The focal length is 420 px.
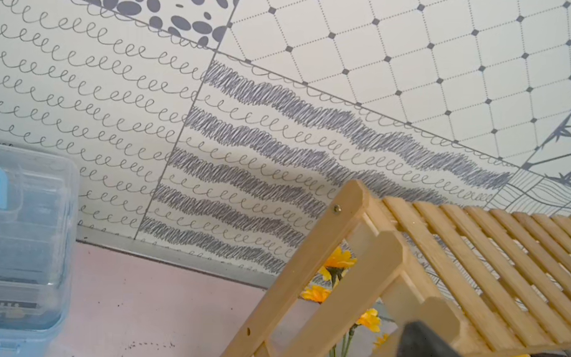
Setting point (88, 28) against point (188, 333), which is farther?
point (188, 333)

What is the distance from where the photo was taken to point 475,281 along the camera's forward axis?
297 mm

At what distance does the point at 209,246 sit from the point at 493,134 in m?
0.372

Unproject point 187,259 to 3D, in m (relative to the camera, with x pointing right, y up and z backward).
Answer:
(-0.136, -0.100, -0.568)

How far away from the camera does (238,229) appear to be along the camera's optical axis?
57.3cm

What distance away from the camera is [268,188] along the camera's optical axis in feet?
1.764

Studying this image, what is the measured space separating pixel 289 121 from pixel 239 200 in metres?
0.121

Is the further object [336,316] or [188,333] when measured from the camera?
[188,333]

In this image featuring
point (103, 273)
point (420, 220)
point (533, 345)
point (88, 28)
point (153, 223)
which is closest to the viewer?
point (533, 345)

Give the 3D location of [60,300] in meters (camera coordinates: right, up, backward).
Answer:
(-0.191, -0.097, -0.341)

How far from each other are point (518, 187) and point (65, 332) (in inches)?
22.41

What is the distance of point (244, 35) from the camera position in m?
0.407

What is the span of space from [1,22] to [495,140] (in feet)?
1.852

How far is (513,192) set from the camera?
2.047ft

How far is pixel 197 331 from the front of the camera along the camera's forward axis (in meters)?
0.493

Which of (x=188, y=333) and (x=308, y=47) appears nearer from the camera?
(x=308, y=47)

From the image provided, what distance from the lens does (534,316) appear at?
0.990ft

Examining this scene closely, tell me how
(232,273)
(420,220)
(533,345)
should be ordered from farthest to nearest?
(232,273) > (420,220) > (533,345)

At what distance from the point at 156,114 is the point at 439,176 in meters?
0.359

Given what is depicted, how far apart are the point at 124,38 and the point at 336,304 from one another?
0.948ft

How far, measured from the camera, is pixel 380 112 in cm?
50.1

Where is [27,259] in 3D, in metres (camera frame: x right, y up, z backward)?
(-0.219, -0.066, -0.331)

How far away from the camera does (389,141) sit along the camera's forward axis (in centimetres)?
52.9
